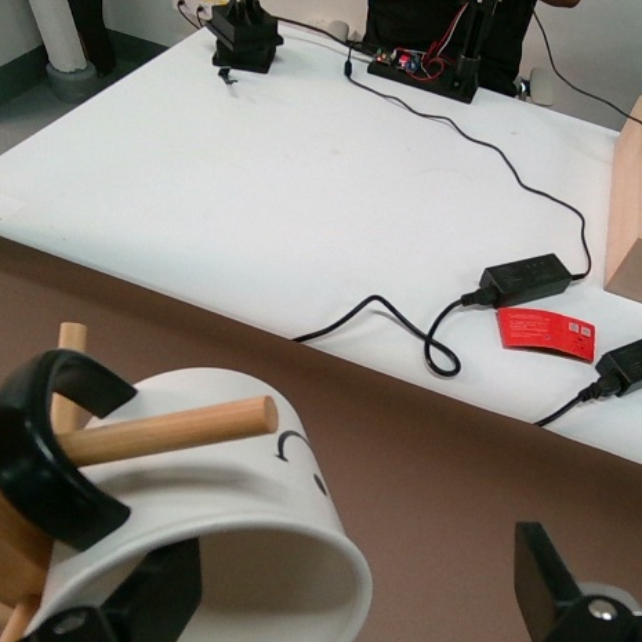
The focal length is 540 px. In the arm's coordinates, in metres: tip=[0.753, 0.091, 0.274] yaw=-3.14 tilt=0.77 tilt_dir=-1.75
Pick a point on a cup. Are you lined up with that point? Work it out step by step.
Cup: pixel (286, 580)
Going straight down, the gripper lands at: (360, 536)
Gap right in the image ≈ -0.022 m
Gap up in the image ≈ -0.005 m
Image right, in the arm's axes = (cos(yaw), sin(yaw)) = (cos(-3.14), sin(-3.14)) = (-1.000, -0.002)
Image up, in the arm's axes = (-sin(yaw), cos(yaw)) = (0.002, -1.000)
Move = gap right × image right + gap up × image up = -0.022 × (-1.000, -0.002) + (-0.005) × (0.002, -1.000) = (0.022, 0.005) m
New position = tip + move = (0.753, 0.091) + (0.022, 0.005) = (0.775, 0.096) m
Distance to move = √(0.022² + 0.005²) = 0.023 m
Lined up (within 0.02 m)? 0.023 ≥ 0.02, so no
